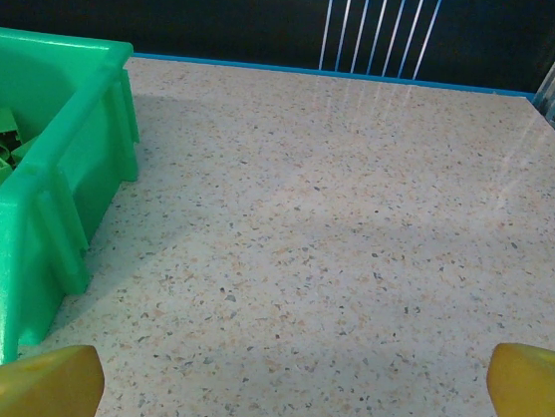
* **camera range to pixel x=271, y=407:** 166mm
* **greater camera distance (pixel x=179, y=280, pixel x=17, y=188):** pixel x=179, y=280
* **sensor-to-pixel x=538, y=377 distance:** 74mm
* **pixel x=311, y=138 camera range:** 323mm
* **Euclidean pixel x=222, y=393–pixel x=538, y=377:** 130mm
